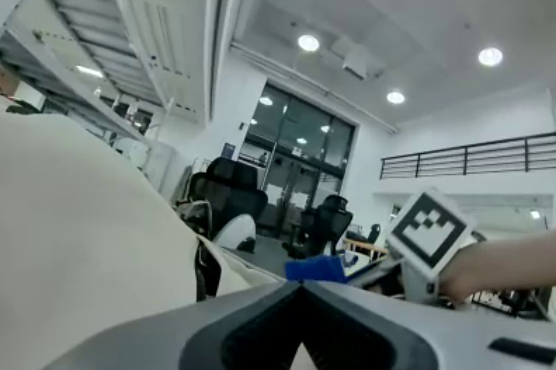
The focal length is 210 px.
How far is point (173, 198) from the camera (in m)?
4.714
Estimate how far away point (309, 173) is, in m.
6.402
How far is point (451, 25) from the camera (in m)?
3.536
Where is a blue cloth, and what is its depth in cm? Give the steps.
Position in the image: (320, 266)
Opposite edges: (285, 267), (343, 269)
Span in the image = √((343 − 285)² + (269 − 267)²) = 58 px
Actual span ≈ 7.4 cm
Distance from the camera = focal length × actual span ÷ span in the image = 210 × 7.4 ÷ 58 = 26.8 cm
